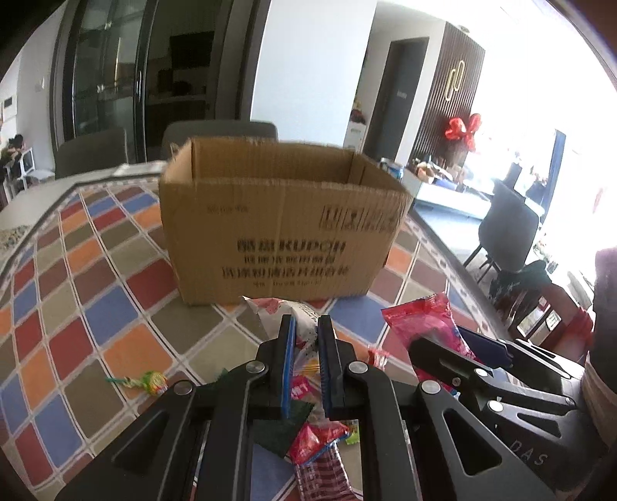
So how far away from us is the white snack bag at column 305, row 320 in this picture? Measure in cm. Reply in plain English.
Estimated at 13.0 centimeters.
Which is nearer to us in this shot, the point at column 180, row 399 or the point at column 194, row 340? Reply in plain English.
The point at column 180, row 399 is closer.
Give me the depth of the cardboard box at column 282, row 227. Measure in cm. Reply in plain English.
About 19.8 centimeters.
Is it the point at column 127, row 118 or the point at column 317, row 229 that's closer to the camera? Reply in plain English.
The point at column 317, row 229 is nearer.
Tell me whether the point at column 261, row 81 is closer to the camera than the point at column 224, row 390. True or false?
false
